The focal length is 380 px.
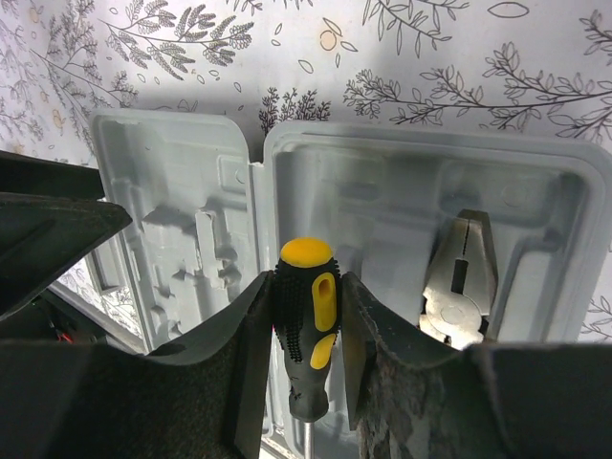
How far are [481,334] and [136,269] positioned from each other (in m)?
0.221

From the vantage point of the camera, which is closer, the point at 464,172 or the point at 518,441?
the point at 518,441

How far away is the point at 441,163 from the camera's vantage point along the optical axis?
136 mm

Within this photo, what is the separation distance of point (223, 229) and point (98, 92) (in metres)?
0.128

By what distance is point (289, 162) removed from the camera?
161mm

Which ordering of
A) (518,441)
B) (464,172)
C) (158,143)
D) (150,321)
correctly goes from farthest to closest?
(150,321), (158,143), (464,172), (518,441)

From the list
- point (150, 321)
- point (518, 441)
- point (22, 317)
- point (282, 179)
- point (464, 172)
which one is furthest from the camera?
point (22, 317)

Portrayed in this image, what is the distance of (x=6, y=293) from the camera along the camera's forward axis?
179 mm

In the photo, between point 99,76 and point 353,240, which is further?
point 99,76

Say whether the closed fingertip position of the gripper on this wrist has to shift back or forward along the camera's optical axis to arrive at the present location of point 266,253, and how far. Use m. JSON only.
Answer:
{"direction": "forward", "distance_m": 0.032}

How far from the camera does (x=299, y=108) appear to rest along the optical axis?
0.544ft

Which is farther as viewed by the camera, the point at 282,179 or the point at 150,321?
the point at 150,321

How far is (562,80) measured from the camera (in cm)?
11.4

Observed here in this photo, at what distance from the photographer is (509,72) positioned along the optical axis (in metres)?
0.120

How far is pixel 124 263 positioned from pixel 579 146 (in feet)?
0.836

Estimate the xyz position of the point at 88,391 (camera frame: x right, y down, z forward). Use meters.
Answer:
(-0.019, 0.013, 0.031)

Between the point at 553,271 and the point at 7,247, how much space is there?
0.750ft

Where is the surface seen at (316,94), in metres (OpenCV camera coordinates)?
(0.003, -0.060, 0.159)

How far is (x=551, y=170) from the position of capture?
0.402 feet

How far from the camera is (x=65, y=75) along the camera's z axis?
0.251m

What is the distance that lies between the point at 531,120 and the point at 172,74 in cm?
17.2

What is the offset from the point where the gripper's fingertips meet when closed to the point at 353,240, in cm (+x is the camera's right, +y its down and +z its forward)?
(1.9, -1.6, 0.6)

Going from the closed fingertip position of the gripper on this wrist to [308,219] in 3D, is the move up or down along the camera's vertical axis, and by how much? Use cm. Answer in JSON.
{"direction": "up", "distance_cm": 2.5}

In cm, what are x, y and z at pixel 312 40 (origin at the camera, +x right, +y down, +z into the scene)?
(0.1, -7.9, 15.1)

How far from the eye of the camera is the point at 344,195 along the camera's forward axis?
0.522ft

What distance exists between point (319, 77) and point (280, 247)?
3.00 inches

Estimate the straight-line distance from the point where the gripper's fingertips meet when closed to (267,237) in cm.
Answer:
3.7
